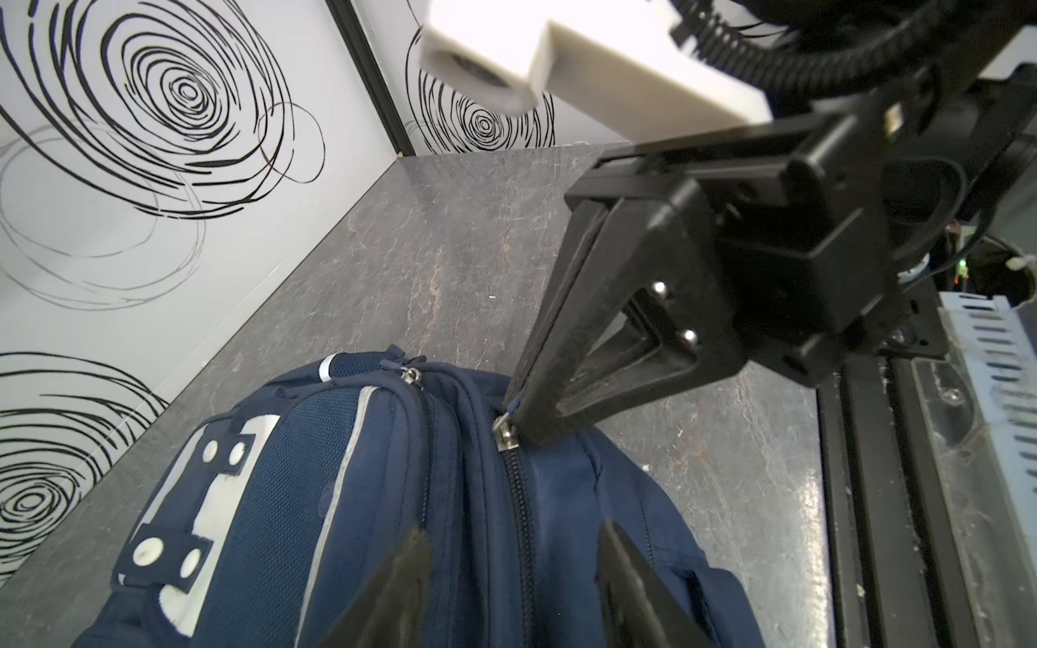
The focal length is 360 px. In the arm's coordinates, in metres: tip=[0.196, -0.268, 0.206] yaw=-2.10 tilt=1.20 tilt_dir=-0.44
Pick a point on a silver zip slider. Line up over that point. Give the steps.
Silver zip slider: pixel (505, 435)
Going straight down, the gripper lands at: (584, 621)
Gap right in the picture ≈ -0.007 m
Gap up in the picture ≈ 0.038 m
Picture right, in the arm's axes = (cos(yaw), sin(yaw)) = (cos(-2.10), sin(-2.10)) = (-0.505, -0.863)
Picture up, in the arm's axes = (-sin(yaw), cos(yaw)) = (0.863, -0.505)
Move = gap right · picture right + gap up · picture up = -0.007 · (-0.505, -0.863) + 0.038 · (0.863, -0.505) = (0.036, -0.013) m
Goal = tip + move = (0.196, -0.268) + (0.036, -0.013) = (0.232, -0.281) m
Distance to move = √(0.036² + (-0.013)²) = 0.038 m
Lined up before the move (within 0.02 m)? 0.038 ≥ 0.02, so no
